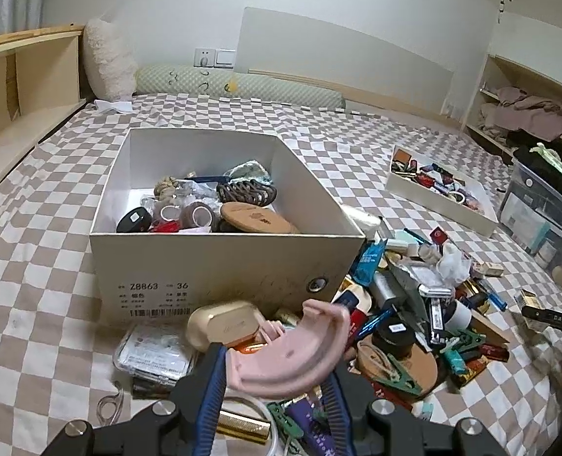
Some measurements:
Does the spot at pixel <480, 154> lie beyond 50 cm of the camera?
yes
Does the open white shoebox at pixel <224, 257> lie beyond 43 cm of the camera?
no
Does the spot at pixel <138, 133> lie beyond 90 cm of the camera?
no
